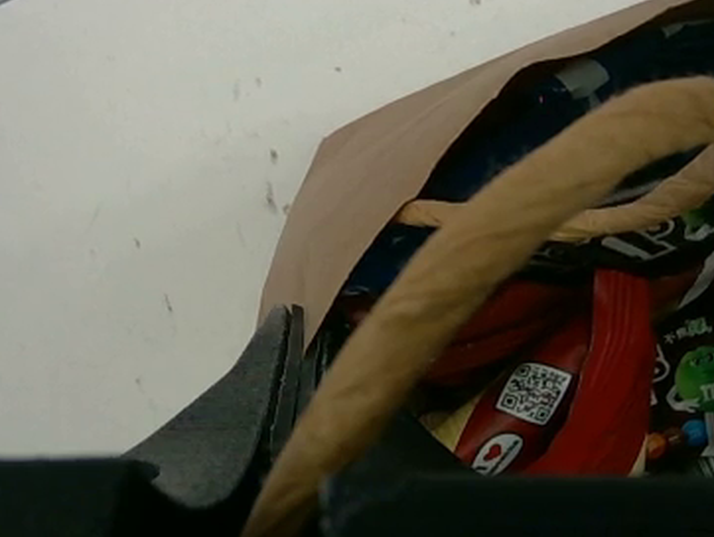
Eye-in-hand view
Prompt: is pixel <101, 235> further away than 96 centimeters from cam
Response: No.

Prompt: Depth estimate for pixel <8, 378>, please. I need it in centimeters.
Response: 50.7 centimeters, roughly.

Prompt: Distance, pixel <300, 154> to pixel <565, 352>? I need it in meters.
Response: approx 0.320 meters

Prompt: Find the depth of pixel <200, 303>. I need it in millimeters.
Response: Around 489 millimeters.

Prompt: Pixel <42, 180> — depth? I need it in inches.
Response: It's roughly 20.9 inches from the lens.

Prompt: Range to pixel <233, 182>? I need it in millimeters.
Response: The camera is 500 millimeters from pixel <233, 182>.

